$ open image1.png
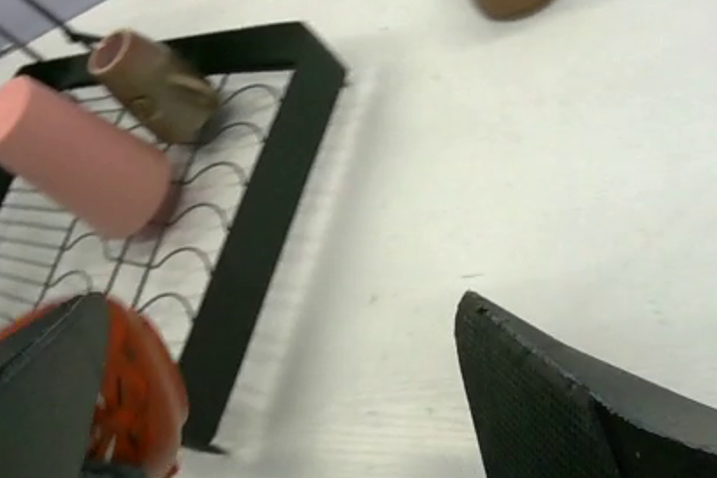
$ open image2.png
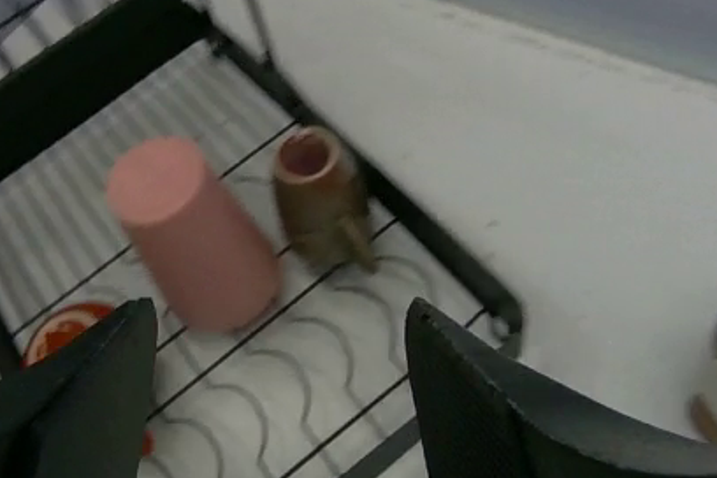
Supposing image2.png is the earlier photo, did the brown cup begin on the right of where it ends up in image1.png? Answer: yes
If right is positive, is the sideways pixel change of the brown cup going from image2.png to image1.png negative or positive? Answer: negative
